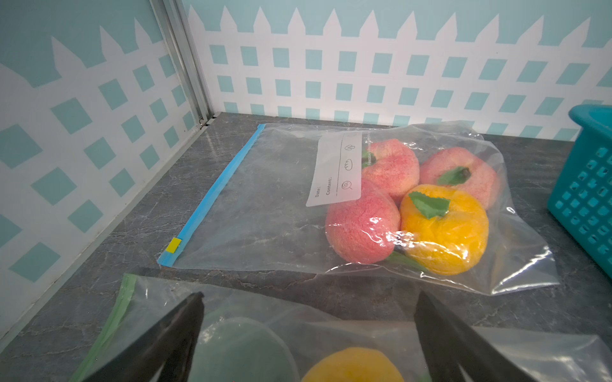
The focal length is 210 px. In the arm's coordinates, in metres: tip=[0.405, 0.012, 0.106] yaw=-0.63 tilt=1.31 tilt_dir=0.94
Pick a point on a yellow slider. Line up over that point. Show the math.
Yellow slider: pixel (173, 245)
Where the gripper would land: (309, 359)
Error right in the picture ≈ -0.138 m
Error up in the picture ≈ 0.086 m
Picture right, in the arm's axes = (cos(yaw), sin(yaw)) = (cos(-0.63), sin(-0.63)) = (0.808, -0.589)
Picture up, in the arm's axes = (-sin(yaw), cos(yaw)) = (0.589, 0.808)
Move = error right · picture right + error up · picture up = -0.138 · (0.808, -0.589) + 0.086 · (0.589, 0.808) = (-0.061, 0.151) m
Goal = tip + move = (0.405, 0.012) + (-0.061, 0.151) = (0.344, 0.163) m
Distance to move = √((-0.061)² + 0.151²) = 0.163 m
Lined up already (within 0.02 m)? 0.163 ≥ 0.02, so no
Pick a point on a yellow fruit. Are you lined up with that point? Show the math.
Yellow fruit: pixel (351, 366)
Where the gripper would land: (309, 359)
Error right in the picture ≈ 0.022 m
Error up in the picture ≈ -0.012 m
Picture right, in the arm's axes = (cos(yaw), sin(yaw)) = (cos(-0.63), sin(-0.63)) = (0.808, -0.589)
Picture up, in the arm's axes = (-sin(yaw), cos(yaw)) = (0.589, 0.808)
Move = error right · picture right + error up · picture up = 0.022 · (0.808, -0.589) + (-0.012) · (0.589, 0.808) = (0.011, -0.023) m
Goal = tip + move = (0.405, 0.012) + (0.011, -0.023) = (0.416, -0.011) m
Distance to move = √(0.011² + (-0.023)²) = 0.025 m
Lined up (within 0.02 m)? 0.025 ≥ 0.02, so no
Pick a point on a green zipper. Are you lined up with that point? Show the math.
Green zipper: pixel (112, 324)
Where the gripper would land: (309, 359)
Error right in the picture ≈ -0.162 m
Error up in the picture ≈ 0.022 m
Picture right, in the arm's axes = (cos(yaw), sin(yaw)) = (cos(-0.63), sin(-0.63)) = (0.808, -0.589)
Picture up, in the arm's axes = (-sin(yaw), cos(yaw)) = (0.589, 0.808)
Move = error right · picture right + error up · picture up = -0.162 · (0.808, -0.589) + 0.022 · (0.589, 0.808) = (-0.118, 0.113) m
Goal = tip + move = (0.405, 0.012) + (-0.118, 0.113) = (0.287, 0.125) m
Distance to move = √((-0.118)² + 0.113²) = 0.163 m
Lined up (within 0.02 m)? 0.163 ≥ 0.02, so no
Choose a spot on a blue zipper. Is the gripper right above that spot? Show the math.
Blue zipper: pixel (212, 195)
Where the gripper would land: (309, 359)
Error right in the picture ≈ -0.120 m
Error up in the picture ≈ 0.153 m
Picture right, in the arm's axes = (cos(yaw), sin(yaw)) = (cos(-0.63), sin(-0.63)) = (0.808, -0.589)
Picture up, in the arm's axes = (-sin(yaw), cos(yaw)) = (0.589, 0.808)
Move = error right · picture right + error up · picture up = -0.120 · (0.808, -0.589) + 0.153 · (0.589, 0.808) = (-0.007, 0.194) m
Goal = tip + move = (0.405, 0.012) + (-0.007, 0.194) = (0.398, 0.206) m
Distance to move = √((-0.007)² + 0.194²) = 0.194 m
Lined up (within 0.02 m)? 0.194 ≥ 0.02, so no
